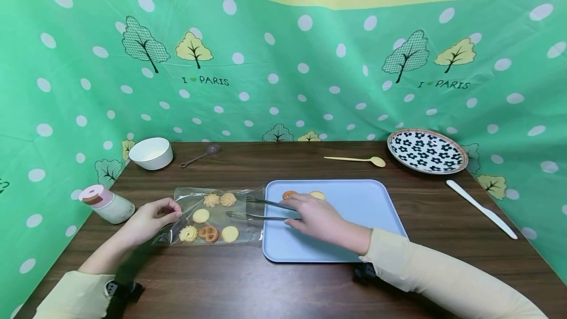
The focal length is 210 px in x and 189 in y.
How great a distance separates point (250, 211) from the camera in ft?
1.636

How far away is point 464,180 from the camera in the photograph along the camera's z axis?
0.554m

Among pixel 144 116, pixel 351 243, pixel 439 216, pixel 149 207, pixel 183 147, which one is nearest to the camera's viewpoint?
pixel 351 243

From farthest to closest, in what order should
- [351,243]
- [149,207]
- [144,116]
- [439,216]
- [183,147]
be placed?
[183,147]
[144,116]
[439,216]
[149,207]
[351,243]

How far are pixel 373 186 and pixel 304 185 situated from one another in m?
0.174

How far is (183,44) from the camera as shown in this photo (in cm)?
44.8

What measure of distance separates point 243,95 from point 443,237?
1.954 feet

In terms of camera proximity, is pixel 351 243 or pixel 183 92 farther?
pixel 183 92

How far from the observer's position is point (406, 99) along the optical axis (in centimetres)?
57.6

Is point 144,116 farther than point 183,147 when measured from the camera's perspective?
No

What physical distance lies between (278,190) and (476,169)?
532mm

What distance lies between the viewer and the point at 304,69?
46.1 cm

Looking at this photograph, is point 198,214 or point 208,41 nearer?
point 208,41

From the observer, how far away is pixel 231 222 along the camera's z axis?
0.488 metres

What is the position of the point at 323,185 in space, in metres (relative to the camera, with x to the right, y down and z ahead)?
(0.126, 0.075, 0.547)

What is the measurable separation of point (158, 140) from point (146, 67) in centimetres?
22.0

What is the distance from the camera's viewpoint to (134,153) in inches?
22.90

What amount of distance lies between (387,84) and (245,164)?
0.450 metres

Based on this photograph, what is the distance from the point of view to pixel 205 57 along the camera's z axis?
18.29 inches

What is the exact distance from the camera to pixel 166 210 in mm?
479

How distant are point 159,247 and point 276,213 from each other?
0.881 ft

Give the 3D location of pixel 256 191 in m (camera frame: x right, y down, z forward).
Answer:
(-0.051, 0.089, 0.528)

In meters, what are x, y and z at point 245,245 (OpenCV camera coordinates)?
(-0.067, 0.205, 0.449)
